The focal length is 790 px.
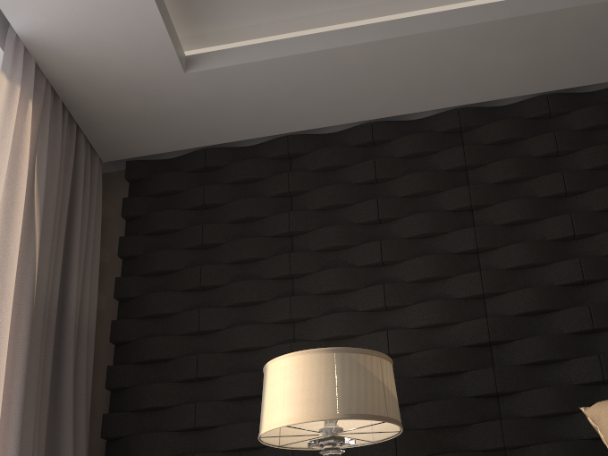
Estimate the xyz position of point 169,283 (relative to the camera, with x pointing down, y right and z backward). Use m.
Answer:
(0.24, -0.58, -3.55)

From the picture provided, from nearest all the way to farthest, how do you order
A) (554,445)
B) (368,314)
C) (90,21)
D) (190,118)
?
(554,445) → (90,21) → (368,314) → (190,118)

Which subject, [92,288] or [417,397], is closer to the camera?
[417,397]

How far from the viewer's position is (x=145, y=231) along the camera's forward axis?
368 centimetres

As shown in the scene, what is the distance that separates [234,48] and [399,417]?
5.37 ft

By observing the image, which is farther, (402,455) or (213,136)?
(213,136)

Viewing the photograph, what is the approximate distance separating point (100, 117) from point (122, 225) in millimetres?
545

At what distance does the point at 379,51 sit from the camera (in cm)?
314

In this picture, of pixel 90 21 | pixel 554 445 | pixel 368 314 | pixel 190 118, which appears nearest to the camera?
pixel 554 445

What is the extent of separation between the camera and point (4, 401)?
2.69 metres

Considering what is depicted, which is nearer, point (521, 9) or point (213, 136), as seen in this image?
point (521, 9)

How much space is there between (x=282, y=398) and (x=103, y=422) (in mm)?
1173

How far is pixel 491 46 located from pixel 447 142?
51 cm

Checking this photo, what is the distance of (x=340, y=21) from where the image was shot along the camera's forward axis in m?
3.24

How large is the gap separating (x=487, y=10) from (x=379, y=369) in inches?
58.0

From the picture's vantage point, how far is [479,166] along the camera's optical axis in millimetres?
3380

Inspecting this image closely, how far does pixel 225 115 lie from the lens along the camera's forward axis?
3.54 m

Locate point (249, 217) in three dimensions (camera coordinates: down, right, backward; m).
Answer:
(-0.05, -0.24, -3.55)

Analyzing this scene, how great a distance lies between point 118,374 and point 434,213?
1481mm

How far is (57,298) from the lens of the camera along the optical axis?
3.21 m

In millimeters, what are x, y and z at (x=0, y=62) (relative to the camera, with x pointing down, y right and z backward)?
(-648, -1172, -3191)

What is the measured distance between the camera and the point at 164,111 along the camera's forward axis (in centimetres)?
351

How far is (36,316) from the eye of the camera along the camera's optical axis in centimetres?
298
